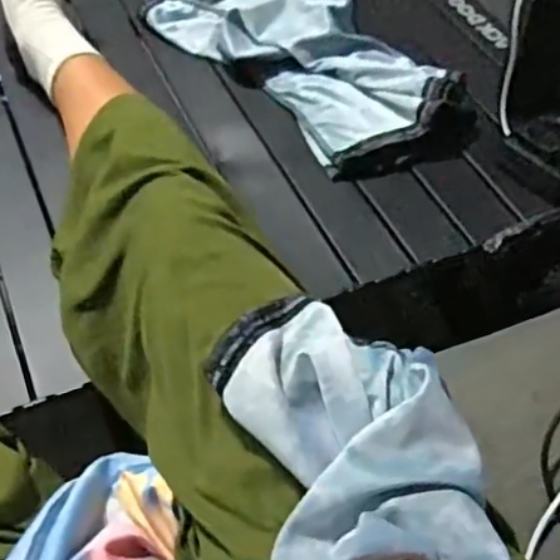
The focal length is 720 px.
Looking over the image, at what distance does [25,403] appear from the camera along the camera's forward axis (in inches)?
22.22

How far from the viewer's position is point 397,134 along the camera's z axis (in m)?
0.732

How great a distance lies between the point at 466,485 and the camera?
40.7cm

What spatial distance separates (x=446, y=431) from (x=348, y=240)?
0.970 feet

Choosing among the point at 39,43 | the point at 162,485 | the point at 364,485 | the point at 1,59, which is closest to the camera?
the point at 364,485

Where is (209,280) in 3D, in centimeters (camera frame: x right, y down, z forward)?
(-5.0, 0.1, 50.6)

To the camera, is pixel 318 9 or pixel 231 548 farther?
pixel 318 9

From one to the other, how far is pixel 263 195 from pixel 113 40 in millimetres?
324

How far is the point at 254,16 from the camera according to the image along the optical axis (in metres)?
0.826

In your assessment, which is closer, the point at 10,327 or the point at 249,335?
the point at 249,335

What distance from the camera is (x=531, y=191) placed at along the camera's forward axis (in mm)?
709

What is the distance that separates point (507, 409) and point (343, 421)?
22.6 cm

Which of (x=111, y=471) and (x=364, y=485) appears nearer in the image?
(x=364, y=485)

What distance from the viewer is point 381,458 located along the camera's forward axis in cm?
40.6

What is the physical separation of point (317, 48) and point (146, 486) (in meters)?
0.498

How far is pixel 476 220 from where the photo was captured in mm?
694

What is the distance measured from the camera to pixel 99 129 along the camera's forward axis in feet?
2.172

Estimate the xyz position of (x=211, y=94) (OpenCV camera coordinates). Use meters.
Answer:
(-0.077, -0.204, 0.824)

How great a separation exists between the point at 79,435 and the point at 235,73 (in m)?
0.467

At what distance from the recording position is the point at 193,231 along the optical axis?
526 mm

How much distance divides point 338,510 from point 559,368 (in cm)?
30.6

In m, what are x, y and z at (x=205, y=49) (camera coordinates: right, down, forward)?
(-0.089, -0.269, 0.879)

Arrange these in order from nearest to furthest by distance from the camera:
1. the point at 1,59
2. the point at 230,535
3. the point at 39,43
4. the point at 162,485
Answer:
the point at 230,535
the point at 162,485
the point at 39,43
the point at 1,59
